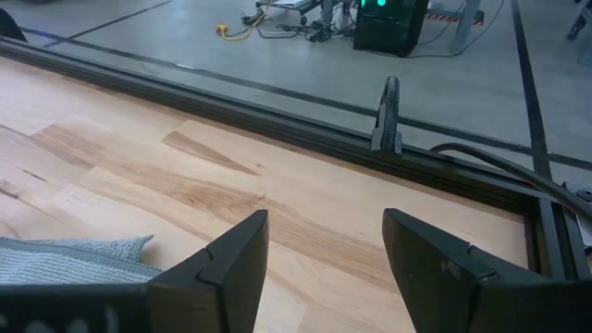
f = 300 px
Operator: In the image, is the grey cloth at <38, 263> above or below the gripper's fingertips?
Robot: below
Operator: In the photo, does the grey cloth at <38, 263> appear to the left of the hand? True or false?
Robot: true
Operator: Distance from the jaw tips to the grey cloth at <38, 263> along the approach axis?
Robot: roughly 4.4 cm
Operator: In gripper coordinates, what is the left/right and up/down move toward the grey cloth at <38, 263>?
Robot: 15.8 cm left, 5.5 cm down
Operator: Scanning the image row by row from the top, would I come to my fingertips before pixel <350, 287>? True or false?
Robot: true
